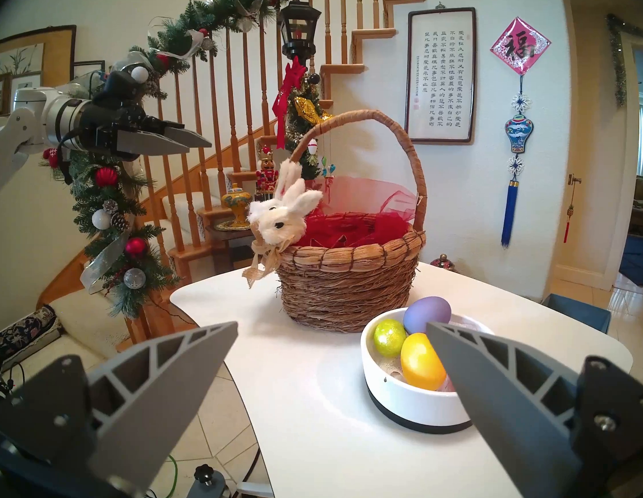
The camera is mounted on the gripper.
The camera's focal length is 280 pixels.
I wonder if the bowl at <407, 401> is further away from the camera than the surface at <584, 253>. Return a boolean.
false

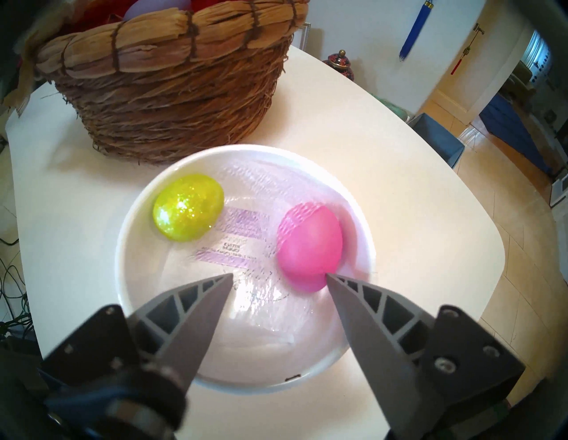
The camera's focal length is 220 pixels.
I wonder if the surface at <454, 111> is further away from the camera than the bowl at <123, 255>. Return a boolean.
true

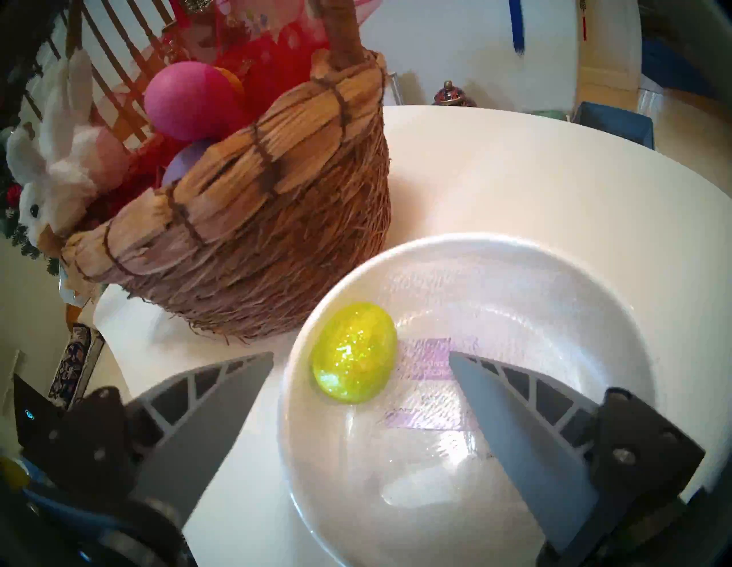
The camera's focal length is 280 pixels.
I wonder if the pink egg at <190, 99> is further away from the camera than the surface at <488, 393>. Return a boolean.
true

